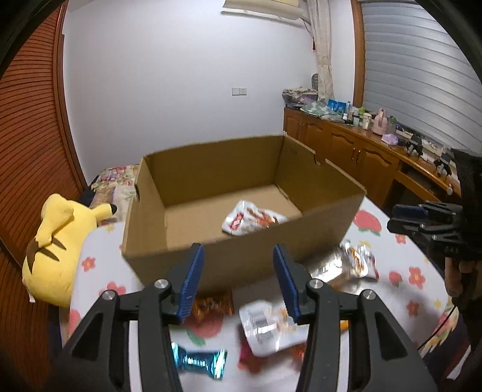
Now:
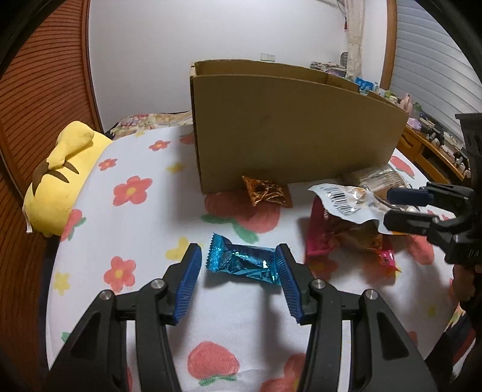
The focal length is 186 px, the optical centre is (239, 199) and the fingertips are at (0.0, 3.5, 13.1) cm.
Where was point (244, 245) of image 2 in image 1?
[194, 351]
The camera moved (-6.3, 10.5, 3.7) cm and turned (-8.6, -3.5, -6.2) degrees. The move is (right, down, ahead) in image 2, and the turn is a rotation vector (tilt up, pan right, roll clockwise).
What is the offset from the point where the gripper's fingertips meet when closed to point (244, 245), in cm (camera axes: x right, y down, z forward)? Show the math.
Match in image 1: (194, 351)
Lens distortion: too large to triangulate
Depth by eye ≈ 13.9 cm
Right of the camera = (x − centre x) × depth ÷ focal length = (244 − 239) × 13.9 ÷ 186 = 0.4 cm
Down from the camera = (y − centre y) × depth ÷ focal length = (245 − 199) × 13.9 ÷ 186 = 3.4 cm
Offset = (right, down, depth) − fingertips = (0.4, 3.4, 13.9) − (0.0, 3.5, 13.1) = (0.4, -0.1, 0.8) cm
If I closed now, would that point be between the fingertips? maybe
